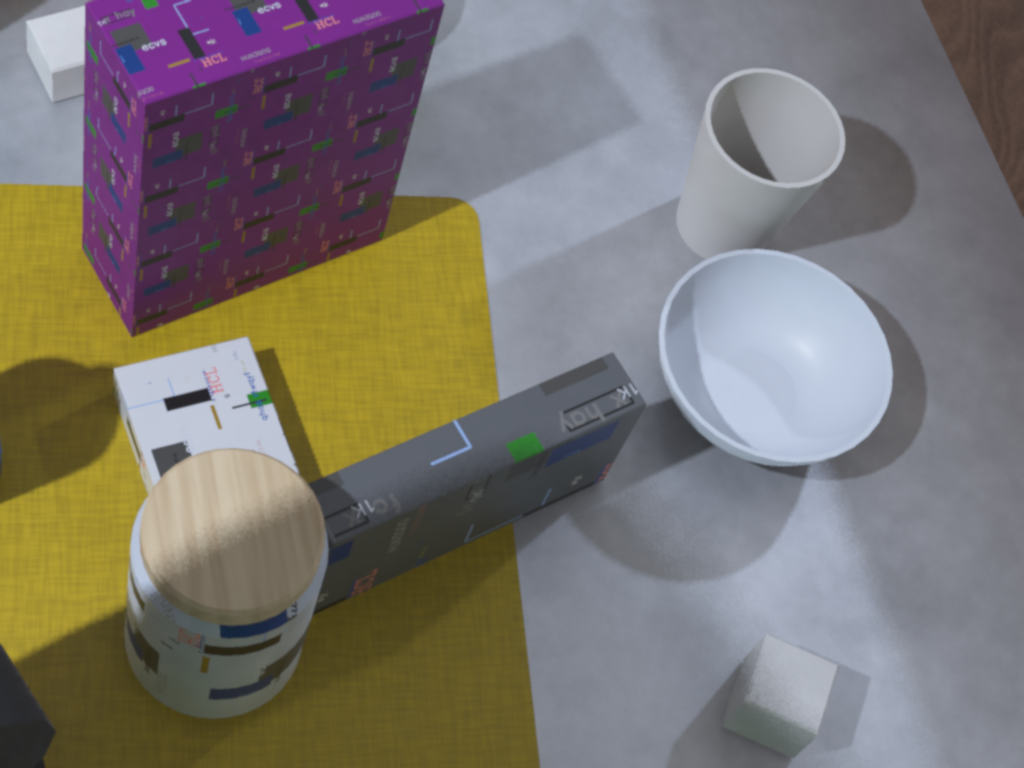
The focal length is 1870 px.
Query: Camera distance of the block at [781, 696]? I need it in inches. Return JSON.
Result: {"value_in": 37.2}
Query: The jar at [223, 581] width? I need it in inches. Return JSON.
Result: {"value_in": 3.4}
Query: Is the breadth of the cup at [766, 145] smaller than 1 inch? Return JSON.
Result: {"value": false}
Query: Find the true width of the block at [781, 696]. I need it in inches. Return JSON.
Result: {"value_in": 1.9}
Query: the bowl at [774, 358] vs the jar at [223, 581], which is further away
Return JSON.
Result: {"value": "bowl"}
